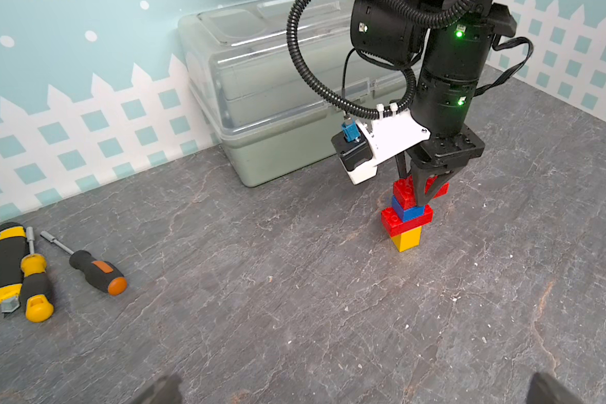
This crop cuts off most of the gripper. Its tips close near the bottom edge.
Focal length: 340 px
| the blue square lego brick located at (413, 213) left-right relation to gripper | Right |
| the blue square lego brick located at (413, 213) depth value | 436 mm |
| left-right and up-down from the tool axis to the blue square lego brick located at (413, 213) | 80 mm to the right, then 120 mm down |
